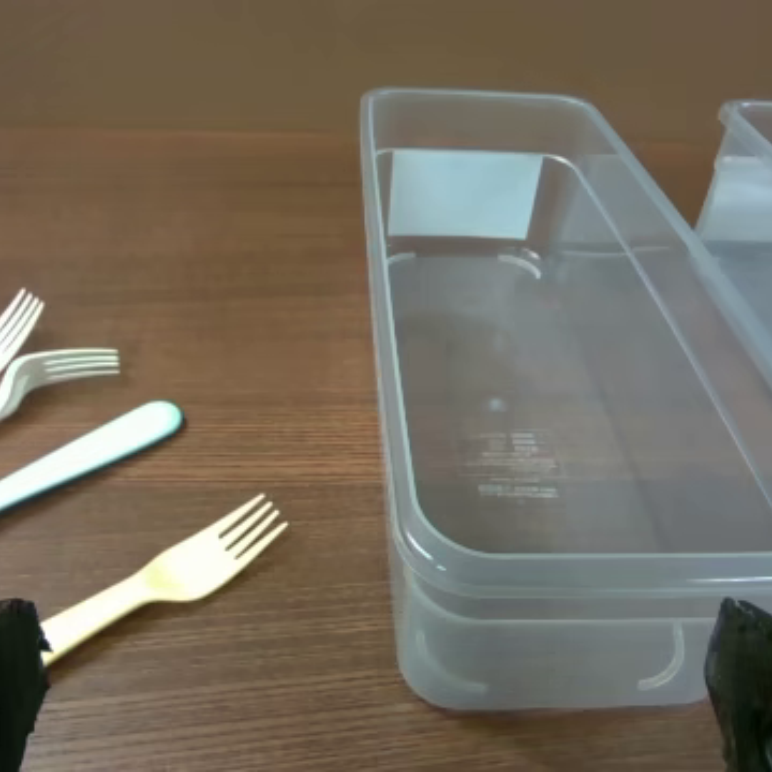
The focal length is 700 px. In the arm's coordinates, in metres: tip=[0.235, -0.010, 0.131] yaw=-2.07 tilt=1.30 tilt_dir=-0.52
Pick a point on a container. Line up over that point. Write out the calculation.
Container: at (627, 483)
Where the gripper would land: below the image
Gap right in the image ≈ 0.120 m
Gap up in the image ≈ 0.156 m
Image right, in the arm's axes = (cos(yaw), sin(yaw)) = (cos(-2.07), sin(-2.07)) = (-0.479, -0.878)
Image up, in the arm's axes = (-sin(yaw), cos(yaw)) = (0.878, -0.479)
Move = gap right × image right + gap up × image up = 0.120 × (-0.479, -0.878) + 0.156 × (0.878, -0.479) = (0.079, -0.180) m
Target = tip + move = (0.235, -0.010) + (0.079, -0.180) = (0.314, -0.190) m
Length of the move = √(0.079² + (-0.180)²) = 0.197 m
Lined up before moving (within 0.02 m)? 0.197 ≥ 0.02, so no
